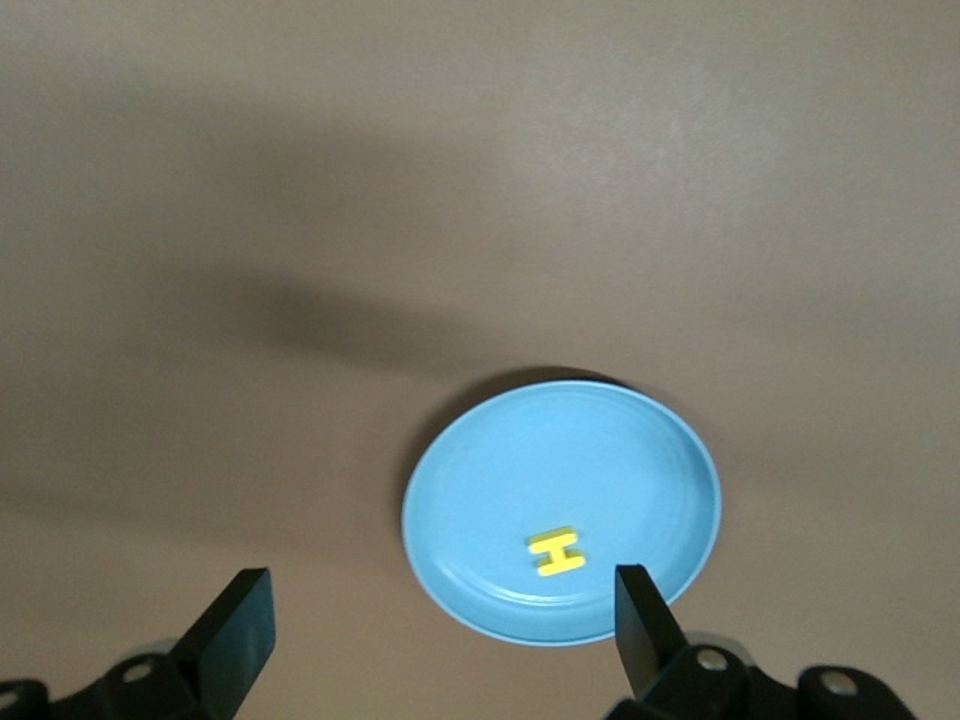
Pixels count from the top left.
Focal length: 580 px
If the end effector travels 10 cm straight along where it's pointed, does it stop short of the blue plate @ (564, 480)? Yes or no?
Yes.
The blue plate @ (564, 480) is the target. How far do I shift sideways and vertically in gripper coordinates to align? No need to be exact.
Right: 6 cm, then down: 4 cm.
